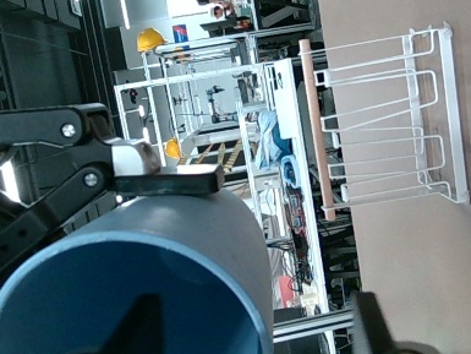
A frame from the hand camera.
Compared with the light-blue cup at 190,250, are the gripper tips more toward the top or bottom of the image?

bottom

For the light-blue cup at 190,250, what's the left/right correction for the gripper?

1.9 cm to the left

